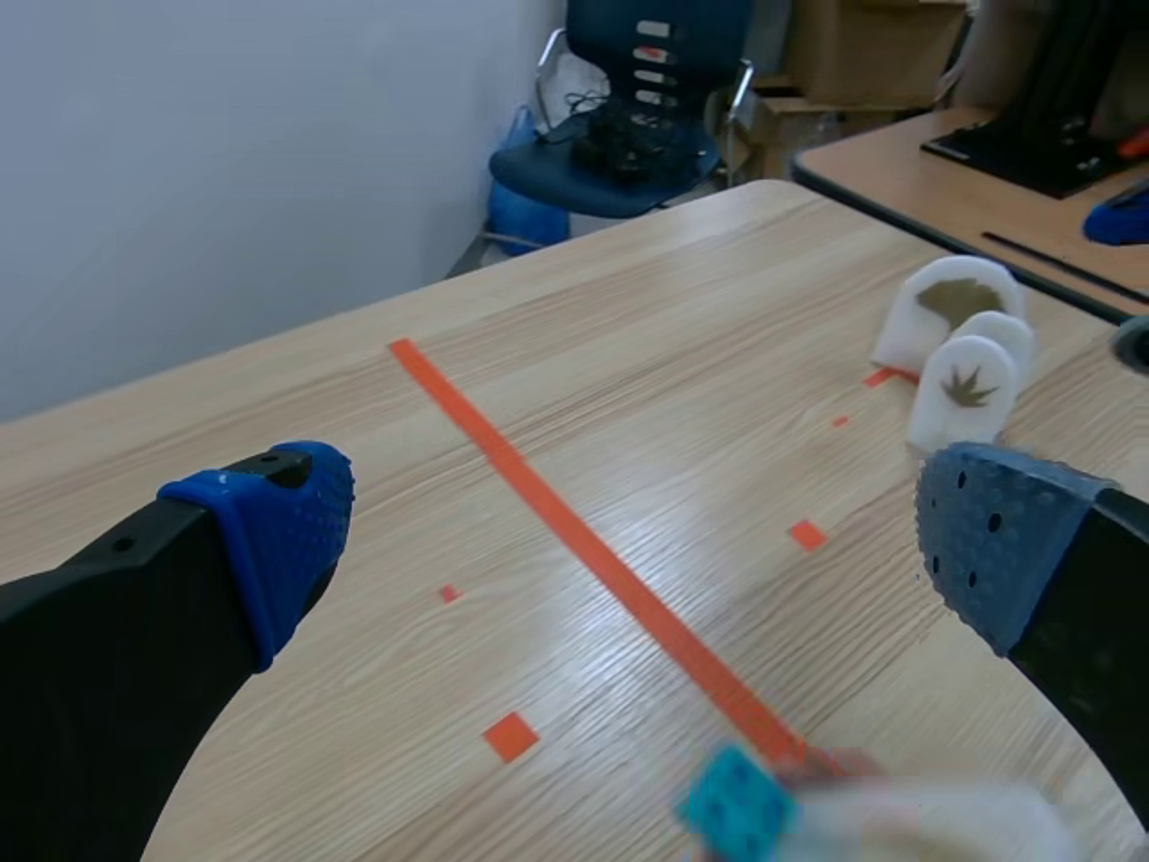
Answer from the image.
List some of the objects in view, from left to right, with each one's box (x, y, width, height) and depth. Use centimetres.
1. orange tape: [390, 339, 420, 424]; 34.3 cm
2. orange tape: [483, 713, 56, 50]; 33.6 cm
3. blue plastic bag: [488, 106, 83, 151]; 211.7 cm
4. blue chair: [490, 0, 262, 219]; 170.8 cm
5. cardboard box: [731, 95, 168, 86]; 224.3 cm
6. white plastic object: [774, 779, 309, 83]; 31.4 cm
7. cardboard box: [786, 0, 180, 108]; 212.0 cm
8. orange tape: [790, 521, 36, 30]; 43.7 cm
9. white plastic object: [873, 255, 152, 120]; 52.3 cm
10. white plastic object: [907, 336, 113, 118]; 45.8 cm
11. black monitor stand: [923, 0, 222, 199]; 93.3 cm
12. white plastic object: [952, 311, 84, 77]; 46.9 cm

